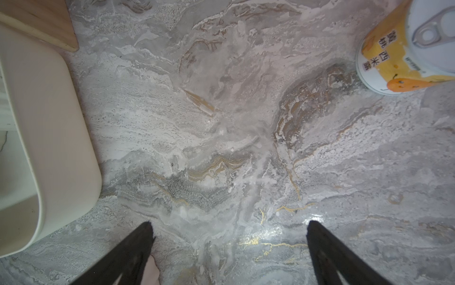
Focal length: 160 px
1. Does reaching the yellow tin can mean moving the hand left or right?
right
2. i need the depth for the yellow tin can
Measure in inches.
around 4.9 inches
3. Does the hand have to go higher or lower in its camera image to point at the yellow tin can?
up
